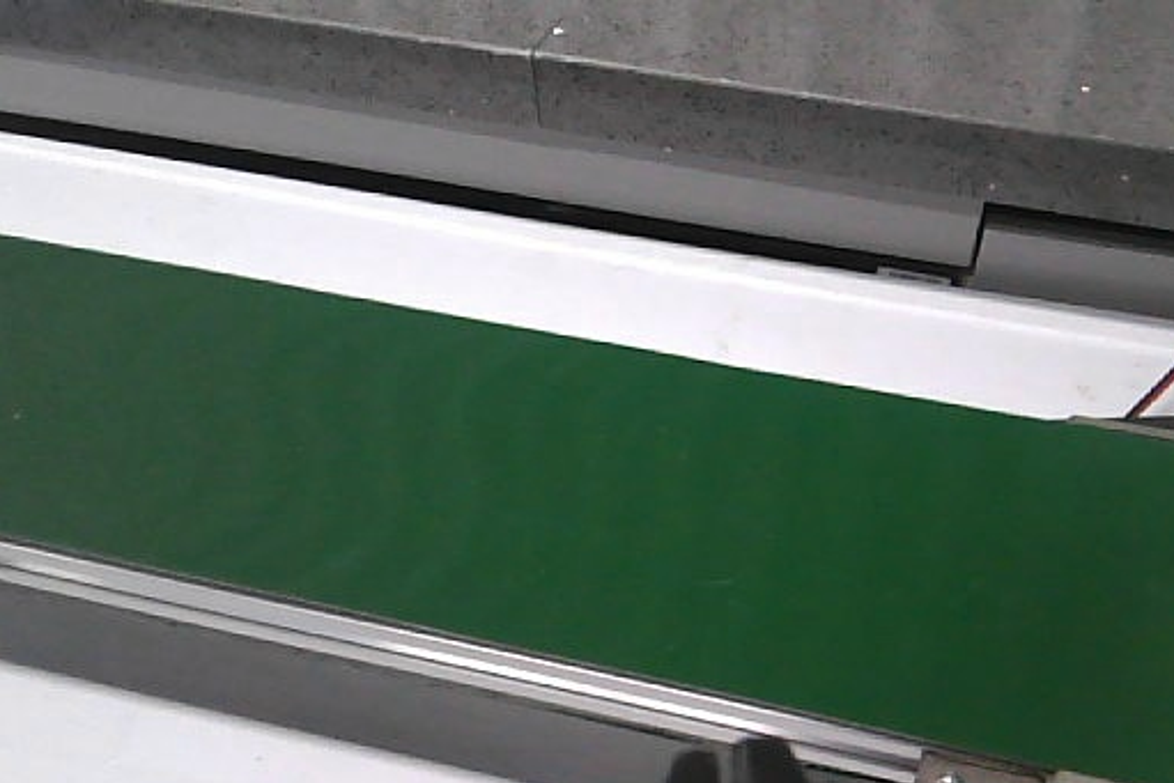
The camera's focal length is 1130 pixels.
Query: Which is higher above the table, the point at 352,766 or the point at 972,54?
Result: The point at 972,54
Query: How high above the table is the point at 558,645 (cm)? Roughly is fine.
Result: Roughly 7 cm
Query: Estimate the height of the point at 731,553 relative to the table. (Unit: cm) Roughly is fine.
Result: Roughly 7 cm
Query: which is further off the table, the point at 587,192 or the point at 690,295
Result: The point at 587,192
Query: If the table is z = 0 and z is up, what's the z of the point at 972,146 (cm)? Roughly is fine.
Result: Roughly 8 cm
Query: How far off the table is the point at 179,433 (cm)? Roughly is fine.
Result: Roughly 7 cm
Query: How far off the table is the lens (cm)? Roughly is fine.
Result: Roughly 33 cm
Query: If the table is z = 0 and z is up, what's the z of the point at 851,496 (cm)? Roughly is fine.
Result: Roughly 7 cm
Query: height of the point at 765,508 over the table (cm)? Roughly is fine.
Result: Roughly 7 cm
